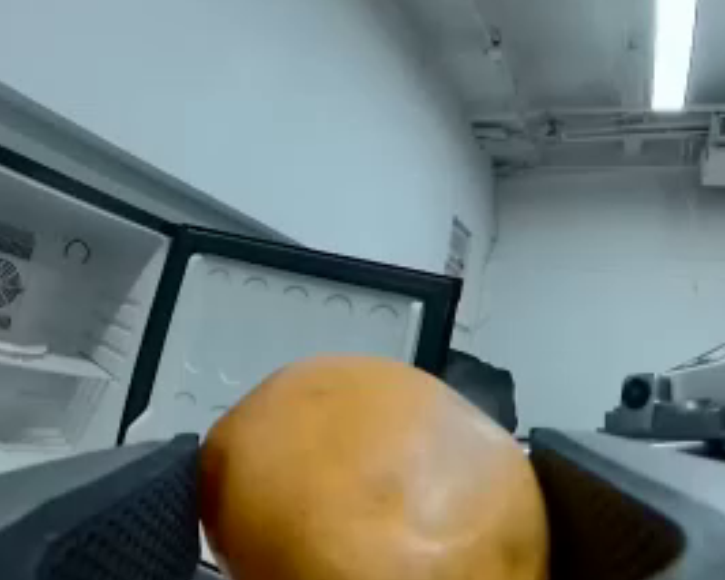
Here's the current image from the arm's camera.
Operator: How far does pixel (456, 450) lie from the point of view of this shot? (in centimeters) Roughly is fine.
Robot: around 10cm
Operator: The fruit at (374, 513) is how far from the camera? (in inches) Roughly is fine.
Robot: around 3in
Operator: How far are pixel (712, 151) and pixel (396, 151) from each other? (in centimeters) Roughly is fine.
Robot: around 207cm
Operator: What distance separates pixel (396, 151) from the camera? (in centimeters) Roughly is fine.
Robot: around 207cm
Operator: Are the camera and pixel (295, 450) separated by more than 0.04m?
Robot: yes
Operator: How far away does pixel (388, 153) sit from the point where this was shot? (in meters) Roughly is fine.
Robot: around 2.02m
